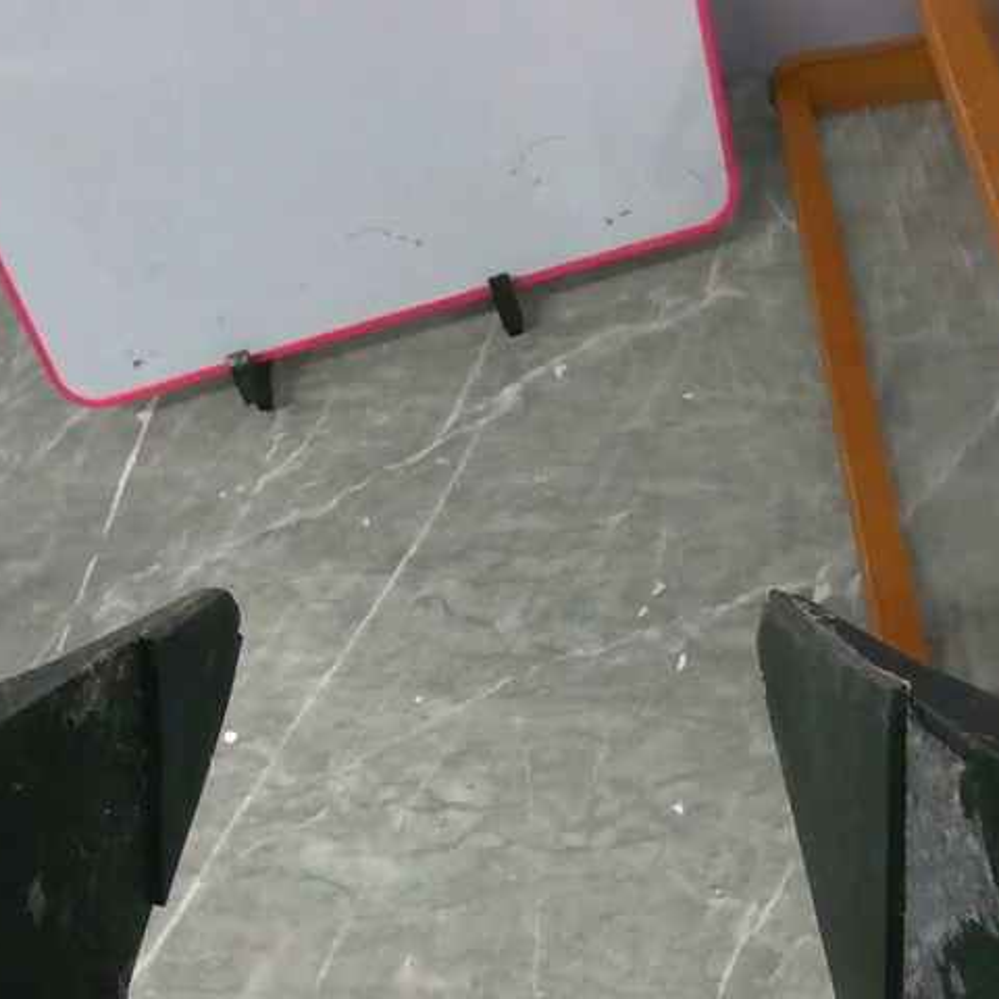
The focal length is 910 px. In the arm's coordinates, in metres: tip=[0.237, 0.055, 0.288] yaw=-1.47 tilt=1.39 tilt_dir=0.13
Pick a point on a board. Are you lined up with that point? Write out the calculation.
Board: pixel (254, 175)
Going straight down, the gripper lands at: (627, 859)
Error right in the picture ≈ -0.182 m
Error up in the picture ≈ 0.343 m
Picture right, in the arm's axes = (cos(yaw), sin(yaw)) = (cos(-1.47), sin(-1.47)) = (0.101, -0.995)
Picture up, in the arm's axes = (-sin(yaw), cos(yaw)) = (0.995, 0.101)
Move = error right · picture right + error up · picture up = -0.182 · (0.101, -0.995) + 0.343 · (0.995, 0.101) = (0.323, 0.216) m
Target = tip + move = (0.237, 0.055) + (0.323, 0.216) = (0.560, 0.271) m
Distance to move = √(0.323² + 0.216²) = 0.389 m
Lined up (within 0.02 m)? 0.389 ≥ 0.02, so no
